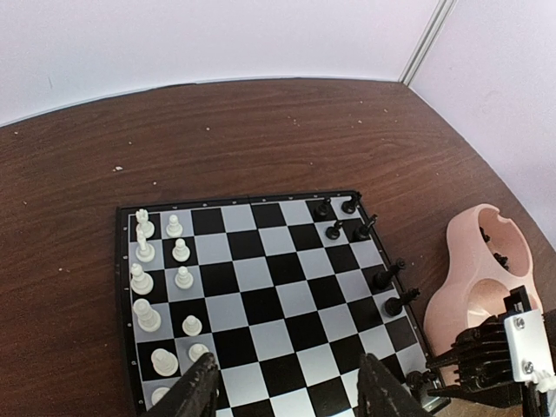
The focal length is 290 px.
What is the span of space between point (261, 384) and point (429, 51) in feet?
2.92

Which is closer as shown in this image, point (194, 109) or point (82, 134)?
point (82, 134)

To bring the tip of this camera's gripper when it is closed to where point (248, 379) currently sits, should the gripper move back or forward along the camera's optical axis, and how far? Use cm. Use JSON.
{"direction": "forward", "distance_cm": 11.2}

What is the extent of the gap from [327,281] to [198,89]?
14.95 inches

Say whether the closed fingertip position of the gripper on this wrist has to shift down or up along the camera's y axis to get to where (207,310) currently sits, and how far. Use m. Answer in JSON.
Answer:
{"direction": "down", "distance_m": 0.026}

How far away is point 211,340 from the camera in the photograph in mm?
216

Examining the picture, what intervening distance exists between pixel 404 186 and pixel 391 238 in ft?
0.38

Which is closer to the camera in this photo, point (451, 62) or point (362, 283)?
point (362, 283)

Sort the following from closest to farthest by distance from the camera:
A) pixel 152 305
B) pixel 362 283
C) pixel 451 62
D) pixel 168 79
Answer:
pixel 152 305
pixel 362 283
pixel 168 79
pixel 451 62

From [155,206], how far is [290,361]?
19.8cm

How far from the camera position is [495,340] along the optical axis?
0.371 ft

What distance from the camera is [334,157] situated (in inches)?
16.70

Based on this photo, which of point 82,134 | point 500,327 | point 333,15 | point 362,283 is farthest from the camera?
point 333,15

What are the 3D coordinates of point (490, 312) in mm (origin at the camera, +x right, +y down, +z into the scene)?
(268, 125, 306)

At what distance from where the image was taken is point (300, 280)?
0.27m

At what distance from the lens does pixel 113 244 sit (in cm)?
25.6

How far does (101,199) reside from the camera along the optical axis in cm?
28.2

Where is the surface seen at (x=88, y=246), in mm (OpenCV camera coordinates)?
(-199, 30, 247)

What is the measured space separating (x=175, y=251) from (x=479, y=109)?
2.534 ft

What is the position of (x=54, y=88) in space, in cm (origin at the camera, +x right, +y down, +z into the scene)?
(-37.8, -21.0, 34.1)

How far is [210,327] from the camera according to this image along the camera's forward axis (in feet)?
0.73

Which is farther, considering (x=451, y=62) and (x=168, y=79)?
(x=451, y=62)

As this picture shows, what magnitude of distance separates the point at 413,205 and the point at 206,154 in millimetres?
303

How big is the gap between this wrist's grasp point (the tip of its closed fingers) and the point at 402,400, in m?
0.04

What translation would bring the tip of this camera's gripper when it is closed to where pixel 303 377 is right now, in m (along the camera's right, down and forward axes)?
(0.013, 0.080, 0.123)

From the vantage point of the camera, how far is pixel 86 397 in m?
0.17

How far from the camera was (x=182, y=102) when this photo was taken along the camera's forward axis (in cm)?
42.1
